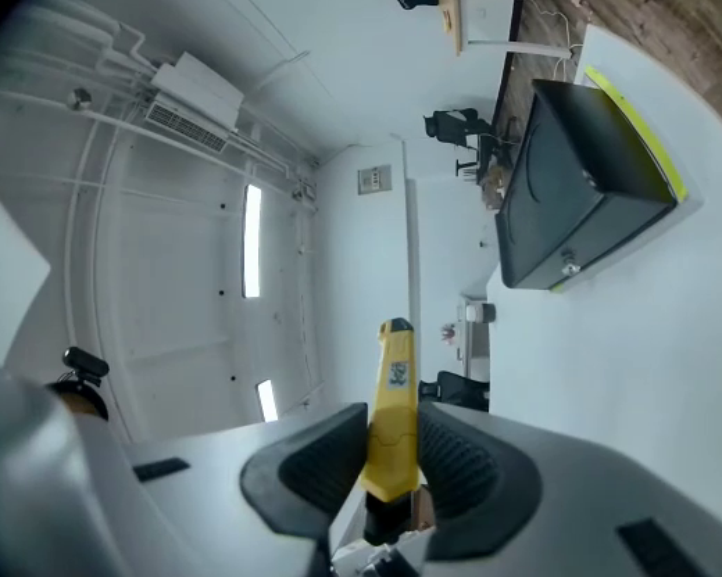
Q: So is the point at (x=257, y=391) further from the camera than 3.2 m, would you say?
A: No.
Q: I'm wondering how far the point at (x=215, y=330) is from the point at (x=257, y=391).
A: 0.86 m.
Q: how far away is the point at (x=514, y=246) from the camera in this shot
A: 0.25 m.
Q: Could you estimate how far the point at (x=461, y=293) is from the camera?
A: 2.76 m.
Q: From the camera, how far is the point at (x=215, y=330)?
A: 2.23 m.
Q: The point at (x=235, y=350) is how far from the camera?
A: 2.43 m.
